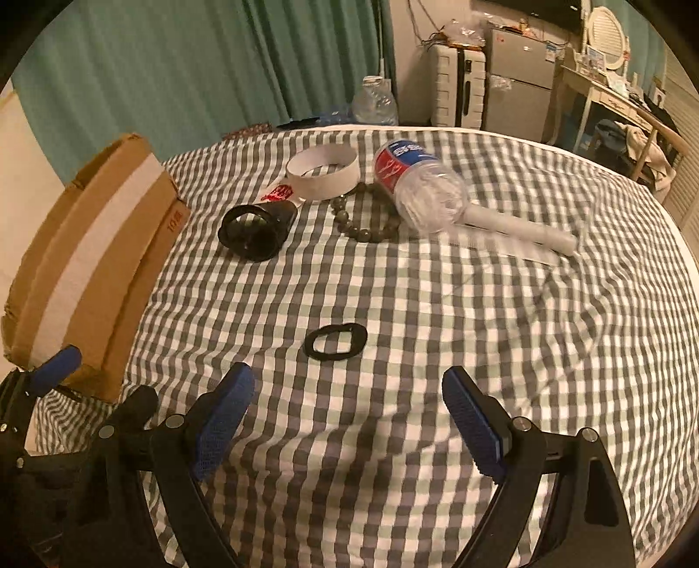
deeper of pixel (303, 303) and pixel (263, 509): pixel (303, 303)
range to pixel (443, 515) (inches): 4.8
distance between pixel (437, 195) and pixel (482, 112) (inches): 56.3
